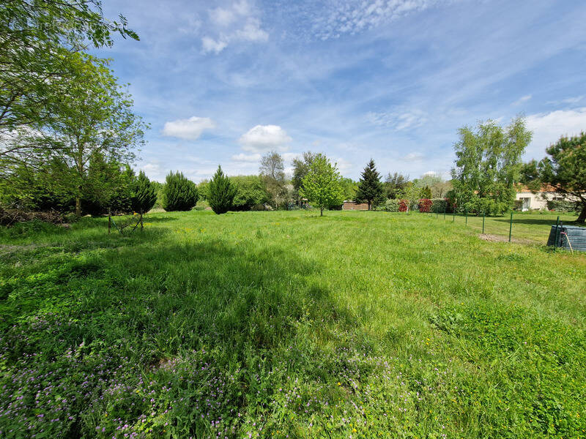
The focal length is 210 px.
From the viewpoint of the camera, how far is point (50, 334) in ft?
7.68

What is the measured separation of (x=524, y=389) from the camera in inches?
75.5

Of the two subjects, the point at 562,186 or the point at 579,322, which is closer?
the point at 579,322

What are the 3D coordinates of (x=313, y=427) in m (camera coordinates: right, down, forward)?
(0.16, 1.60, 1.57)

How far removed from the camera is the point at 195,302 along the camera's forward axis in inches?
125

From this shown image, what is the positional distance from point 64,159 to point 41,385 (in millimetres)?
9282

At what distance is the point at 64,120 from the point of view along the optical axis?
5.89 meters

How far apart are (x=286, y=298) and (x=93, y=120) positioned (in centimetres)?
1310

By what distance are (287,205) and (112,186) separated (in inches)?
1280

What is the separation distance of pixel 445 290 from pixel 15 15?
9189 millimetres

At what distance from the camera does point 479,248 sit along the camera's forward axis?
7.57m

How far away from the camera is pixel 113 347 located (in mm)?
2244

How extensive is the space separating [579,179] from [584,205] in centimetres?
325

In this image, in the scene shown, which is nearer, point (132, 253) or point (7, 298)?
point (7, 298)

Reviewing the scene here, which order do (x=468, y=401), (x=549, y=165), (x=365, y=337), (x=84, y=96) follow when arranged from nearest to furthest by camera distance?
(x=468, y=401) < (x=365, y=337) < (x=84, y=96) < (x=549, y=165)

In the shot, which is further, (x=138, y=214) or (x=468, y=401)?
(x=138, y=214)

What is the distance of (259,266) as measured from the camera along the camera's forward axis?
4898 millimetres

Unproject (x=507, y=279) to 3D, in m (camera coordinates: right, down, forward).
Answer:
(4.87, 1.35, 4.66)

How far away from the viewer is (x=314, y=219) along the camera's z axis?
17766 mm

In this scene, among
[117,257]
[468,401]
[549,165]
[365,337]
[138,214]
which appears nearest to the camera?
[468,401]

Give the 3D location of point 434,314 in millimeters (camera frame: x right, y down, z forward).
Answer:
(2184, 1473, 3166)

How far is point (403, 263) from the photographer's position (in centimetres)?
559

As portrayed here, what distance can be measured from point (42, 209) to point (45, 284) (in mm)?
15708
